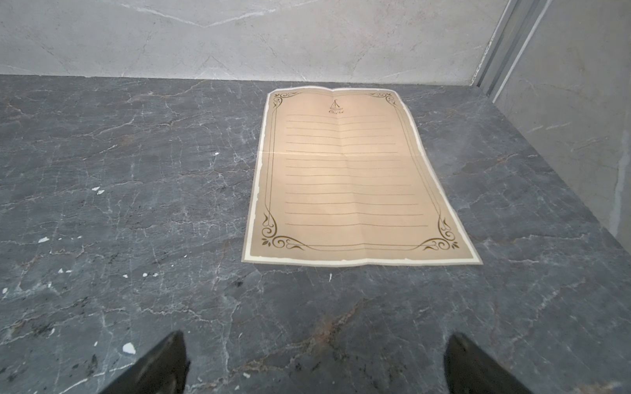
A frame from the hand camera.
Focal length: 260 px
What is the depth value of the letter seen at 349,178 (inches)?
Roughly 10.6 inches.
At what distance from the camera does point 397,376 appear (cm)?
That's 16.2 centimetres.
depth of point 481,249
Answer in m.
Around 0.221 metres.
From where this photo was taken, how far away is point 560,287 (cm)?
Somewhere near 20.2 centimetres.
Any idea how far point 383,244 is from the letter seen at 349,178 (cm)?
About 7.7 centimetres.
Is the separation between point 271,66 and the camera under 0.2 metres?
No.
